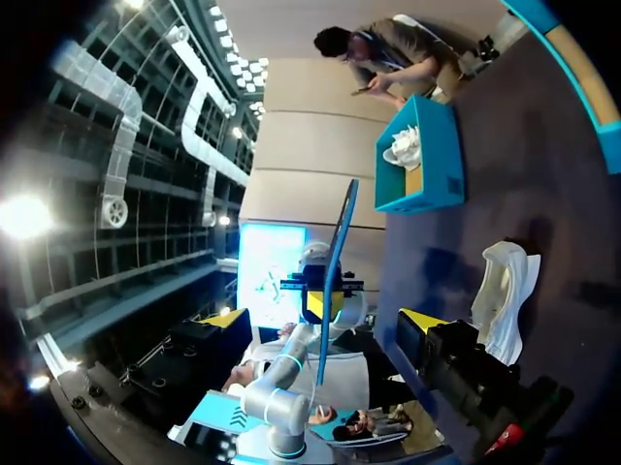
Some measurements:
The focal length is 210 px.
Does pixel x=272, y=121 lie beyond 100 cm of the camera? Yes
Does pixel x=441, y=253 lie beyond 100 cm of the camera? No
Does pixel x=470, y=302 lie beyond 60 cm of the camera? No
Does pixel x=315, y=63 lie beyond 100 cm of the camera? Yes
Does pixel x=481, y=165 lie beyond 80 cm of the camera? No
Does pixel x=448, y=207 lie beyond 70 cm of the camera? No
